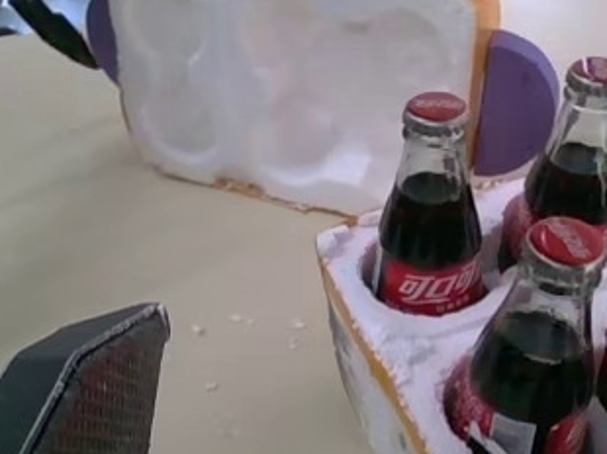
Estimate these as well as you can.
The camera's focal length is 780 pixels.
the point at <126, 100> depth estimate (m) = 0.567
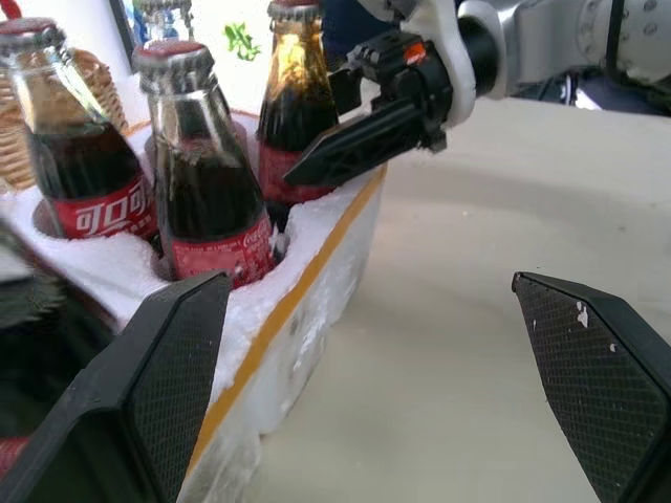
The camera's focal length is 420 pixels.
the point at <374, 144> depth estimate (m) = 0.213
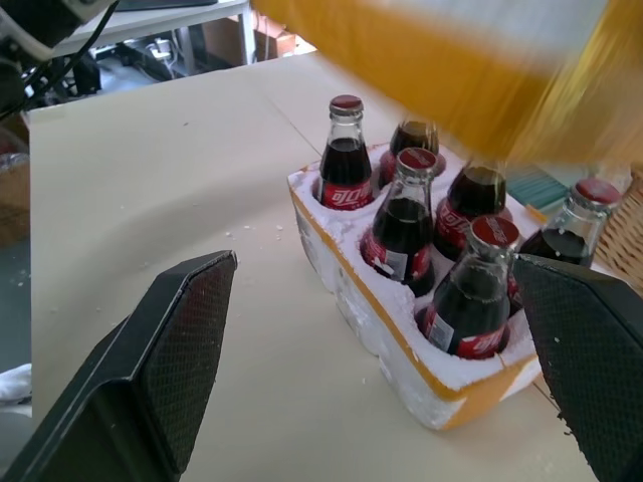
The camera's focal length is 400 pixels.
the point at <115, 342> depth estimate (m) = 0.061
